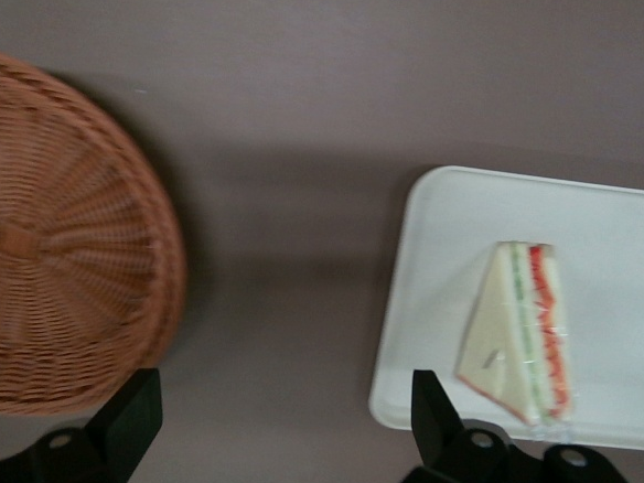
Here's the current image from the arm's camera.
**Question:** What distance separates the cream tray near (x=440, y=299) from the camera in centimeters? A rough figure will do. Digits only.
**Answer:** 40

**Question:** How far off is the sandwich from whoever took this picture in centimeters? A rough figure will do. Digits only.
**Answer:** 33

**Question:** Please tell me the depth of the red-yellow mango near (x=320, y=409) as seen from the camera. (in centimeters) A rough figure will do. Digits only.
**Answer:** Not in view

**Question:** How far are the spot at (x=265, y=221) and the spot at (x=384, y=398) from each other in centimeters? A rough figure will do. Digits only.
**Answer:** 22

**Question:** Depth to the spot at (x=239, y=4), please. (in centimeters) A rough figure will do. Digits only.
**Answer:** 32

